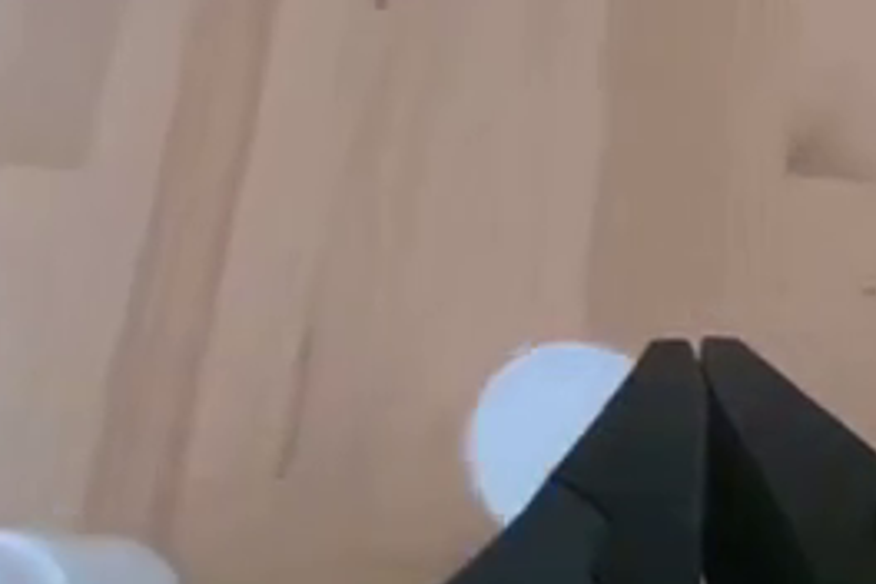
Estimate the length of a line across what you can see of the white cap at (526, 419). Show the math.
Actual size ~ 3.1 cm
Edges: (476, 482), (586, 345)
Apparent size = sqrt((586 - 476)**2 + (482 - 345)**2) = 176 px
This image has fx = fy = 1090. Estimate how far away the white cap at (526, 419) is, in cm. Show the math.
Depth = focal length * actual size / apparent size = 1090 * 3.1 / 176 = 19.2 cm
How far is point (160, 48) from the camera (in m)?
0.302
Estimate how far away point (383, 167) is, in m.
0.283
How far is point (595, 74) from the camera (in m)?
0.285
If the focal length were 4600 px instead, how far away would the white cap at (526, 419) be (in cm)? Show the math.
Depth = focal length * actual size / apparent size = 4600 * 3.1 / 176 = 81.0 cm
